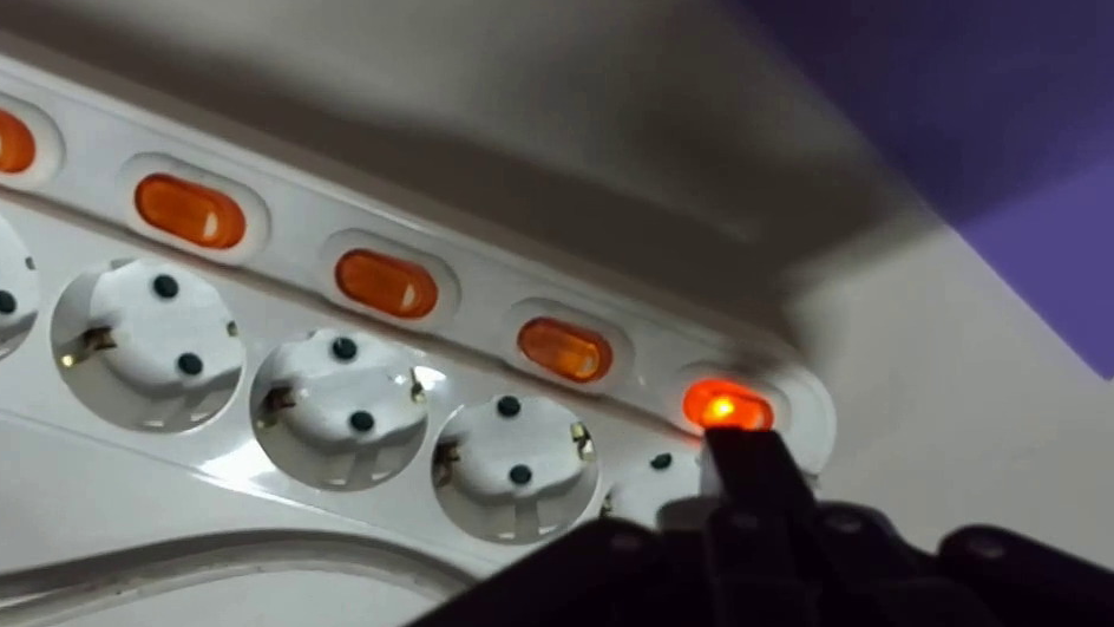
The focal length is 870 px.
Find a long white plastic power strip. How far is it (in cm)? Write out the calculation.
Location: (106, 144)
Opposite edges: (305, 290), (343, 188)
Size in pixels = sqrt((343 - 305)^2 + (290 - 188)^2) = 109 px
True size ≈ 2.4 cm
Distance from the camera = focal length * true size / size in pixels = 870 * 2.4 / 109 = 19.2 cm
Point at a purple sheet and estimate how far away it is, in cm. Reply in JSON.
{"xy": [1098, 99], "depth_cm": 22.2}
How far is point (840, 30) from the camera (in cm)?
21.1
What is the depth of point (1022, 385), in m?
0.251
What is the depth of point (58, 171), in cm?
17.6
